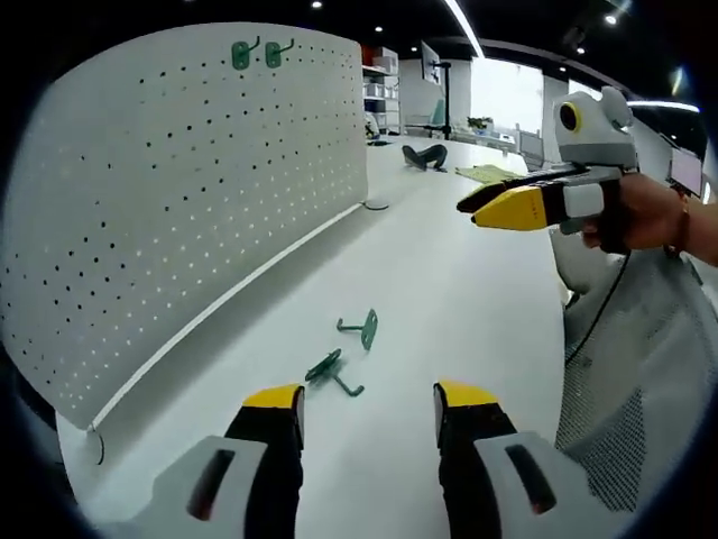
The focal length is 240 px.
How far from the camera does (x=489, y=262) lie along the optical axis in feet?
1.083

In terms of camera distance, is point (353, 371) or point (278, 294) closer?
point (353, 371)

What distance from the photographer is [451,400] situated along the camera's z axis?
0.089 metres

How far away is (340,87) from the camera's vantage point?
1.060 ft

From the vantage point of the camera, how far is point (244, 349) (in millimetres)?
230

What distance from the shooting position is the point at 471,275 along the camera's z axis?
309mm

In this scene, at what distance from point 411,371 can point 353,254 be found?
0.206 meters

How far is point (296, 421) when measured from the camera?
81 mm

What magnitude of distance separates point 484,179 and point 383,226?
498 mm

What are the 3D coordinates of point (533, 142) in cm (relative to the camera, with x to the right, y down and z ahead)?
(249.7, -196.5, 243.7)

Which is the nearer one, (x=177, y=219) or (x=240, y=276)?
(x=177, y=219)

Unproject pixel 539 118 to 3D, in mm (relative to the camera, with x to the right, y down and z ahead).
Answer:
(3688, -3308, 3152)

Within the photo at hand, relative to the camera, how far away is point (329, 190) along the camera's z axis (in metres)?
0.410

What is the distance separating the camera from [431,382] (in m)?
0.196

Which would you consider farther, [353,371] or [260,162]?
[260,162]

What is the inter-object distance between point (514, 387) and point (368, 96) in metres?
4.129

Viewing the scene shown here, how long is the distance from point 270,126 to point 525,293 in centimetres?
41.6
